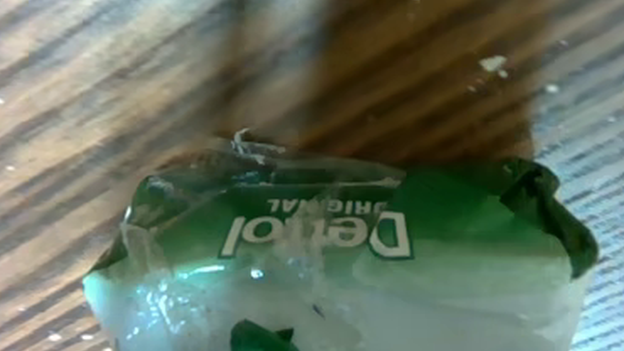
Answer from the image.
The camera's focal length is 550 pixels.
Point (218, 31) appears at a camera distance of 68 millimeters.
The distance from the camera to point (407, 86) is 70 millimeters.
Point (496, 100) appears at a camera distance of 70 millimeters.
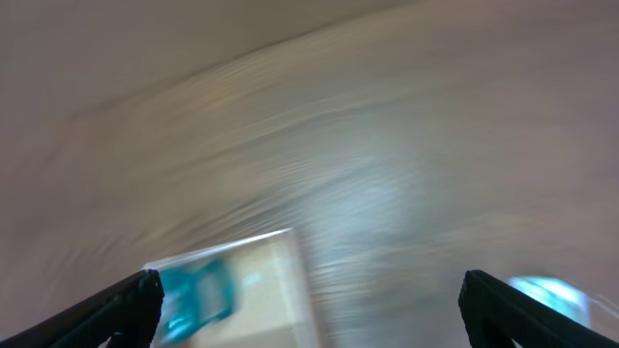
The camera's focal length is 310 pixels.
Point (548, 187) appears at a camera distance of 415 millimeters.
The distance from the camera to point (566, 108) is 435 millimeters.
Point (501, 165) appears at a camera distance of 431 millimeters.
